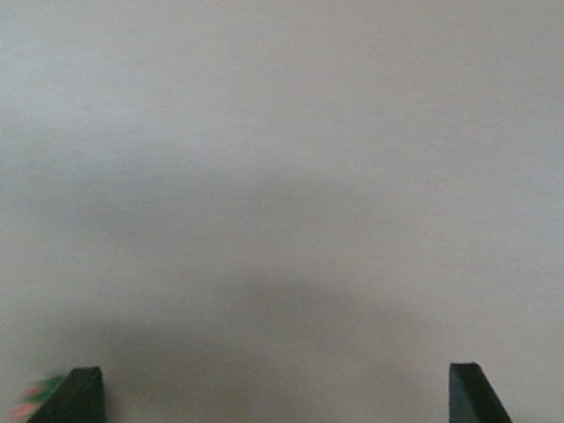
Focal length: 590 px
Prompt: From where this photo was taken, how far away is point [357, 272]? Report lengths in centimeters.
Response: It's roughly 26.3 cm from the lens.

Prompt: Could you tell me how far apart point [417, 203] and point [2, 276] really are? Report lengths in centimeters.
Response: The distance is about 21.0 cm.

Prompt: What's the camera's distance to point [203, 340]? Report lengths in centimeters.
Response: Maybe 28.1 cm.

